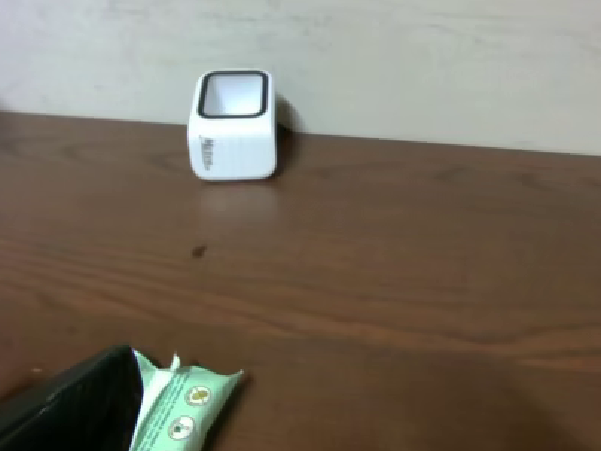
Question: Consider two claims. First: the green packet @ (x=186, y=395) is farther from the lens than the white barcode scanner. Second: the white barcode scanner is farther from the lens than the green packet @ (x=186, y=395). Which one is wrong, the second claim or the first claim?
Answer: the first claim

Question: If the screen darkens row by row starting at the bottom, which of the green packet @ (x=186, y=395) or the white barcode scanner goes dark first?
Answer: the green packet

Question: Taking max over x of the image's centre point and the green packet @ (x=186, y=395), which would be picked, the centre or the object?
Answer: the centre

